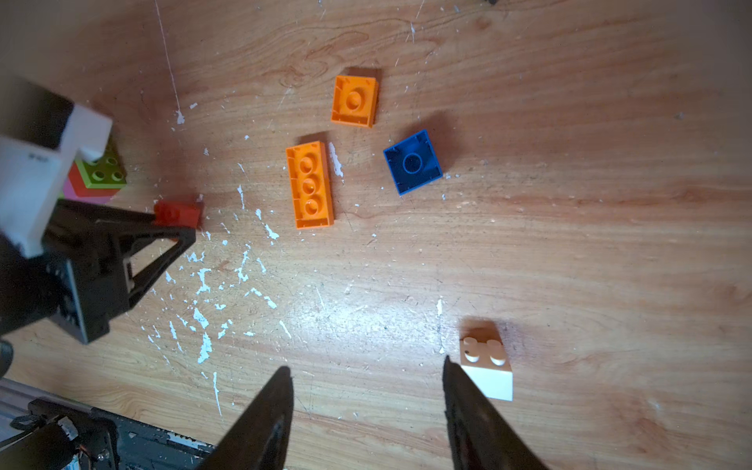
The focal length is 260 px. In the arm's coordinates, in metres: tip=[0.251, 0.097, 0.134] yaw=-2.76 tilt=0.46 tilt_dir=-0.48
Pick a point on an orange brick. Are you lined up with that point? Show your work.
Orange brick: pixel (306, 167)
Going straight down, the gripper lands at: (417, 278)
Gap right in the image ~ -0.093 m
Gap up in the image ~ 0.083 m
Image right, in the arm's axes = (cos(yaw), sin(yaw)) = (cos(-2.76), sin(-2.76)) = (-0.928, -0.372)
Image up, in the arm's axes = (-sin(yaw), cos(yaw)) = (0.372, -0.928)
Move = gap right * image right + gap up * image up = -0.093 * (-0.928, -0.372) + 0.083 * (0.372, -0.928) = (0.117, -0.042) m
Target = tip + move = (0.251, 0.097) + (0.117, -0.042) = (0.368, 0.055) m
Distance to move = sqrt(0.117**2 + (-0.042)**2) = 0.124 m
Lined up (within 0.02 m)? 0.124 >= 0.02, so no
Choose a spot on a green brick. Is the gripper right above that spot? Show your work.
Green brick: pixel (103, 175)
Going straight down, the gripper lands at: (417, 278)
Gap right in the image ~ -0.330 m
Gap up in the image ~ 0.079 m
Image right, in the arm's axes = (cos(yaw), sin(yaw)) = (cos(-2.76), sin(-2.76)) = (-0.928, -0.372)
Image up, in the arm's axes = (-sin(yaw), cos(yaw)) = (0.372, -0.928)
Move = gap right * image right + gap up * image up = -0.330 * (-0.928, -0.372) + 0.079 * (0.372, -0.928) = (0.336, 0.049) m
Target = tip + move = (0.251, 0.097) + (0.336, 0.049) = (0.587, 0.146) m
Distance to move = sqrt(0.336**2 + 0.049**2) = 0.340 m
Lined up (within 0.02 m)? 0.340 >= 0.02, so no
